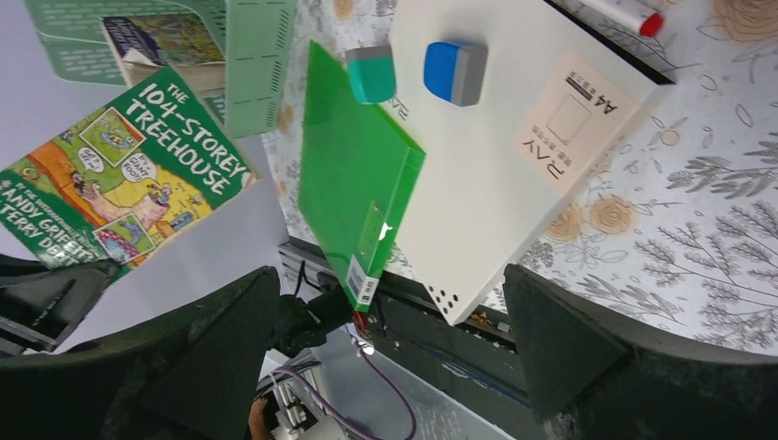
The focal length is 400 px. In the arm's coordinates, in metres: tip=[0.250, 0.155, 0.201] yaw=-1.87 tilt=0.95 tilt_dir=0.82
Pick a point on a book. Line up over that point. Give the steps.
Book: pixel (141, 169)
Where the gripper would land: (631, 158)
Error right in the image ≈ -0.307 m
Error up in the image ≈ -0.039 m
Image right, in the arm's axes = (cos(yaw), sin(yaw)) = (cos(-1.87), sin(-1.87)) = (-0.295, -0.956)
Image up, in the arm's axes = (-sin(yaw), cos(yaw)) = (0.956, -0.295)
Move = error right · image right + error up · image up = -0.307 · (-0.295, -0.956) + (-0.039) · (0.956, -0.295) = (0.053, 0.305) m
Goal = tip + move = (0.250, 0.155) + (0.053, 0.305) = (0.303, 0.460) m
Distance to move = √(0.053² + 0.305²) = 0.310 m
Lined up before the move (within 0.02 m)? 0.310 ≥ 0.02, so no
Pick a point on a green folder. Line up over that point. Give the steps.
Green folder: pixel (363, 159)
Where the gripper would land: (631, 158)
Error right in the image ≈ -0.289 m
Error up in the image ≈ -0.080 m
Image right, in the arm's axes = (cos(yaw), sin(yaw)) = (cos(-1.87), sin(-1.87)) = (-0.295, -0.956)
Image up, in the arm's axes = (-sin(yaw), cos(yaw)) = (0.956, -0.295)
Move = error right · image right + error up · image up = -0.289 · (-0.295, -0.956) + (-0.080) · (0.956, -0.295) = (0.009, 0.300) m
Goal = tip + move = (0.250, 0.155) + (0.009, 0.300) = (0.259, 0.455) m
Distance to move = √(0.009² + 0.300²) = 0.300 m
Lined up before the move (within 0.02 m)? 0.300 ≥ 0.02, so no
